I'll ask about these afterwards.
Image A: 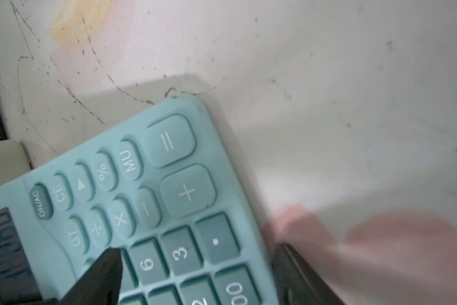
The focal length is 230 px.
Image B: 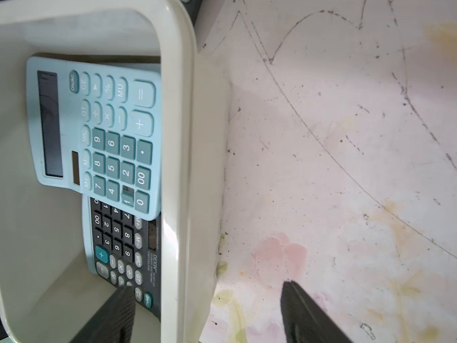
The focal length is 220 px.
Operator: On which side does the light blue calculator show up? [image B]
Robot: Left
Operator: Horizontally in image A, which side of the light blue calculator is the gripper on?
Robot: Right
